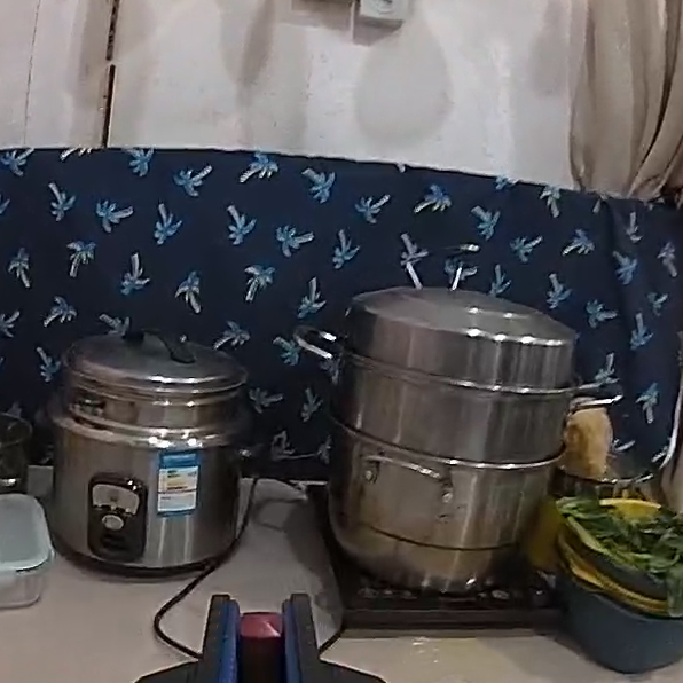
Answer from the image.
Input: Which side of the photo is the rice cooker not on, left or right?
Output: right
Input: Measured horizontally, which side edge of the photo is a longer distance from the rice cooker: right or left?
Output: right
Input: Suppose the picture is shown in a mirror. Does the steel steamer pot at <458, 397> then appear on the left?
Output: yes
